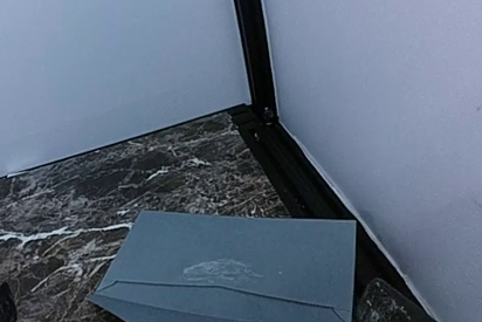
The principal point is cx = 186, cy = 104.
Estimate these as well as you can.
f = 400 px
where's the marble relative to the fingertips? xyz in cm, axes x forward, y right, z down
(32.9, -16.0, 9.0)
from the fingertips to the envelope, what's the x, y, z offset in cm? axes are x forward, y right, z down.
(21.8, 2.1, 9.8)
